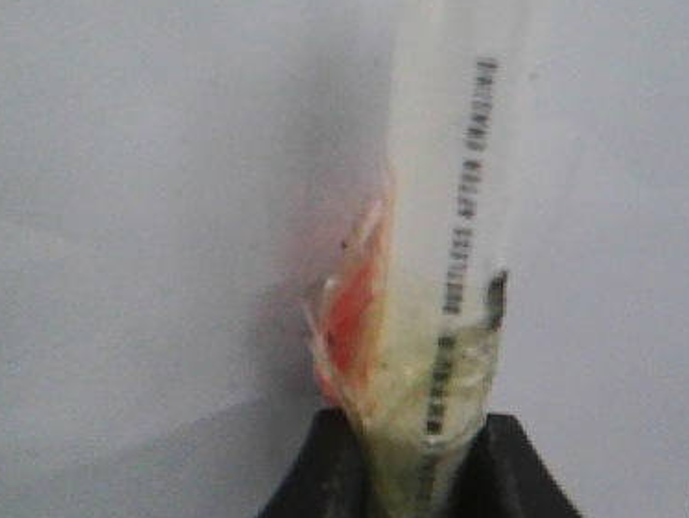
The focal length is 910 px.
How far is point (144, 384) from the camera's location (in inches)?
5.08

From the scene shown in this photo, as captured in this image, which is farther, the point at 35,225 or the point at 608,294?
the point at 608,294

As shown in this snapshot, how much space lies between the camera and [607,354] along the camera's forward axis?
159 millimetres

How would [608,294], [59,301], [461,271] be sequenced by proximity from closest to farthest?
[461,271], [59,301], [608,294]

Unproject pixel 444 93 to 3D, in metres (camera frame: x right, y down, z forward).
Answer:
(0.010, -0.016, 0.086)

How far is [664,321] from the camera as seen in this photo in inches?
6.25

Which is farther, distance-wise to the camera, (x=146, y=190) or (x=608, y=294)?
(x=608, y=294)

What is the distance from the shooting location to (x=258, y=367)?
0.134 metres

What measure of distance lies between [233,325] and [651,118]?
0.067m

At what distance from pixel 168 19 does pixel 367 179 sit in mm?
34

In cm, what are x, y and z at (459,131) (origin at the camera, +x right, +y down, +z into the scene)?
(1.1, -1.2, 8.7)

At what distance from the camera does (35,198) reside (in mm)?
108

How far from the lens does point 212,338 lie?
0.128 metres

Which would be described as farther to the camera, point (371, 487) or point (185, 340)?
point (185, 340)

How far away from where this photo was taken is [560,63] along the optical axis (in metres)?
0.120

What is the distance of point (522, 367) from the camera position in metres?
0.153

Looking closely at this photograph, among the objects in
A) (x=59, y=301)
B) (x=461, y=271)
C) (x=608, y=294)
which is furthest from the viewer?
(x=608, y=294)

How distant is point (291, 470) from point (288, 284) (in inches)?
1.39

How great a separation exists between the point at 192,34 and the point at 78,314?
0.131 ft

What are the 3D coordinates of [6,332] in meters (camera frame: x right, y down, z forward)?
(-0.042, 0.009, 0.118)

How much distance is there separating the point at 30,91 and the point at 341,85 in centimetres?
3.5

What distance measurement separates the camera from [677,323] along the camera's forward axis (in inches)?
6.31
